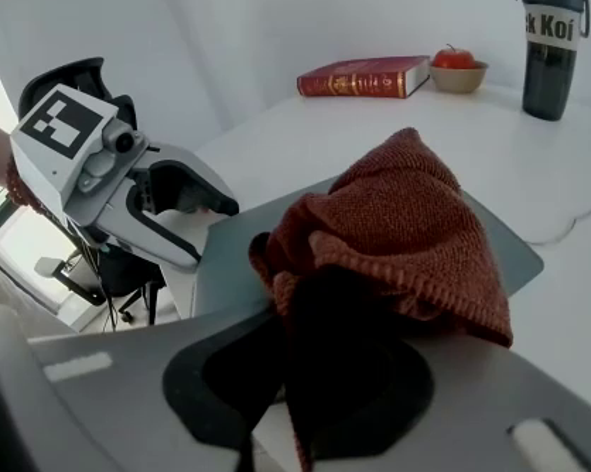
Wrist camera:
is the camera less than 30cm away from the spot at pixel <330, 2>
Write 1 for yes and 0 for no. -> 0
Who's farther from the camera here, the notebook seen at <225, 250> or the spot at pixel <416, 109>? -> That would be the spot at pixel <416, 109>.
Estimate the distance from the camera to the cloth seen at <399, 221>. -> Approximately 8.5cm.
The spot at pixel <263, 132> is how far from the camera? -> Roughly 37.2cm.
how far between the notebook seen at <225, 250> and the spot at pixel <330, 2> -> My estimate is 66.7cm.
